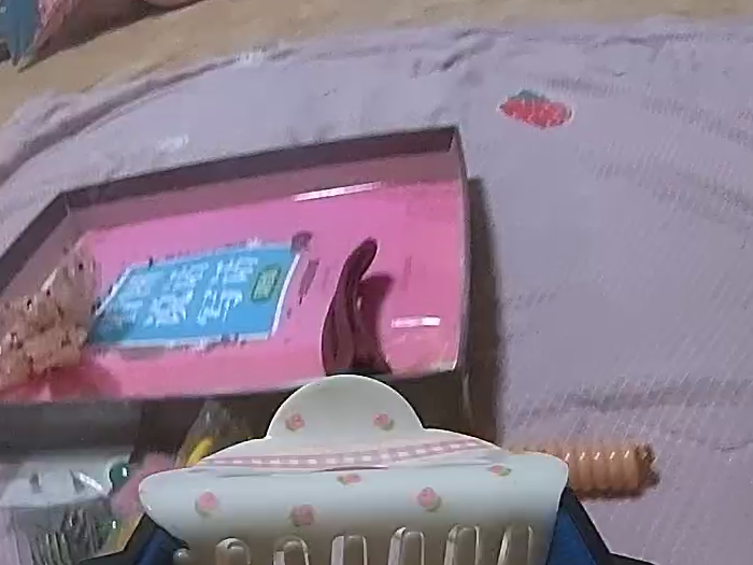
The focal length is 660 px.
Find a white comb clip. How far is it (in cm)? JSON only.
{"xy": [356, 504], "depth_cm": 10.7}
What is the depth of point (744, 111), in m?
0.415
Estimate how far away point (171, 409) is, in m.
0.260
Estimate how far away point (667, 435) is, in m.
0.234
